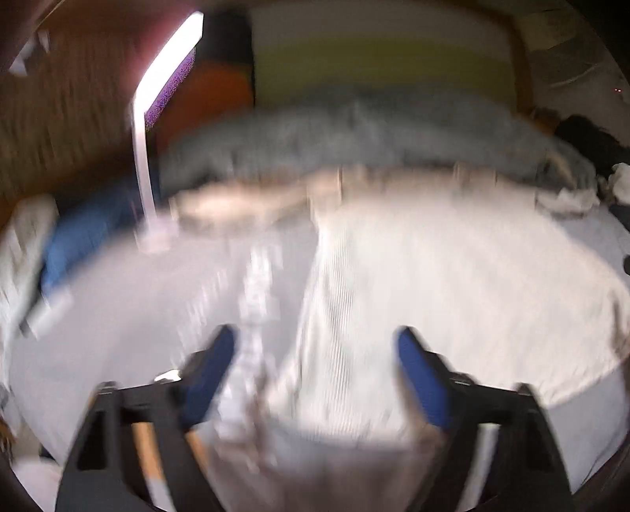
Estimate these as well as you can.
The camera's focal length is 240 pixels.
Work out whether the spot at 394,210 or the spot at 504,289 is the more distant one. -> the spot at 394,210
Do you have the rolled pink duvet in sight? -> nope
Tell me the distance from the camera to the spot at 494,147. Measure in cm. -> about 46.1 cm
